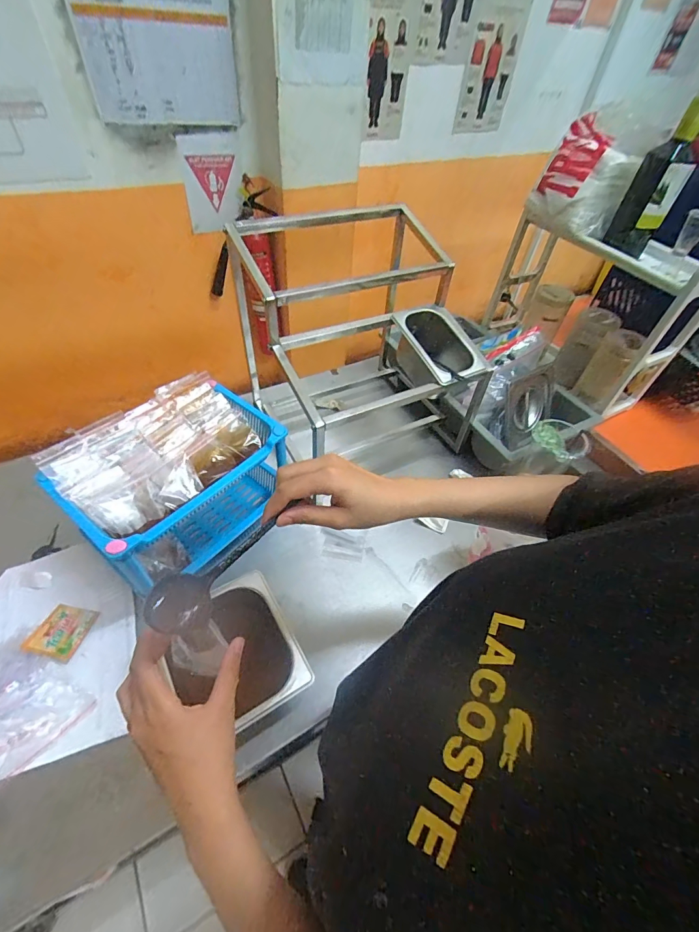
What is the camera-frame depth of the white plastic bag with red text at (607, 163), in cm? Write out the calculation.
Edge pixels: (630, 106), (562, 224)
True size across the line of sight ≈ 25.5 cm
Size in pixels = √((630 − 562)² + (224 − 106)²) = 136 px
Focal length ≈ 400 px
Depth = focal length × true size / size in pixels = 400 × 25.5 / 136 = 75.0 cm
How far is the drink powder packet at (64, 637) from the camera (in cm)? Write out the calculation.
Edge pixels: (21, 649), (98, 613)
True size across the line of sight ≈ 12.8 cm
Size in pixels = √((98 − 21)² + (649 − 613)²) = 85 px
Depth = focal length × true size / size in pixels = 400 × 12.8 / 85 = 60.2 cm
